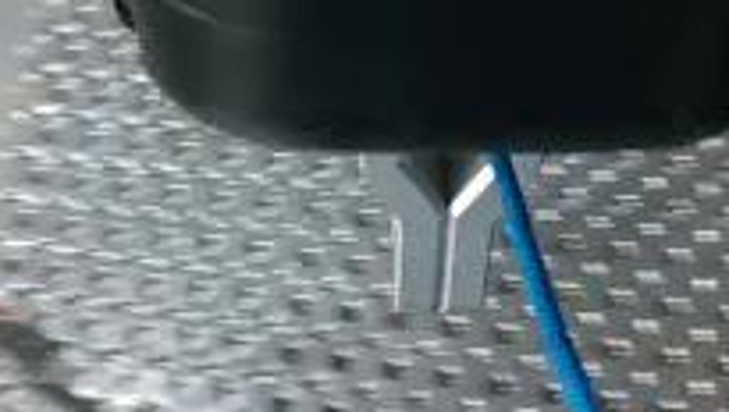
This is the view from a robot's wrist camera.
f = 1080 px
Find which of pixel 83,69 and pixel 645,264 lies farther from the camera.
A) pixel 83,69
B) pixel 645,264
A) pixel 83,69
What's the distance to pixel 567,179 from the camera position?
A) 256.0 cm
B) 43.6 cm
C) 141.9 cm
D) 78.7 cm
B) 43.6 cm
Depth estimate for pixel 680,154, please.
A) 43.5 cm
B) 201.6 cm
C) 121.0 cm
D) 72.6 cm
A) 43.5 cm
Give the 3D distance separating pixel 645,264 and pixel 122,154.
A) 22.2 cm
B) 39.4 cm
A) 22.2 cm
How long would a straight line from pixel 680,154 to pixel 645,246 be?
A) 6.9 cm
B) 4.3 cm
B) 4.3 cm
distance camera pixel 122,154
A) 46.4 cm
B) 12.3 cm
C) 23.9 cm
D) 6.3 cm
A) 46.4 cm
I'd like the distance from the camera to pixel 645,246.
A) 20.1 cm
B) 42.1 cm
B) 42.1 cm
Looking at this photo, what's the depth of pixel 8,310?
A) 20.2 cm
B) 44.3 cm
B) 44.3 cm
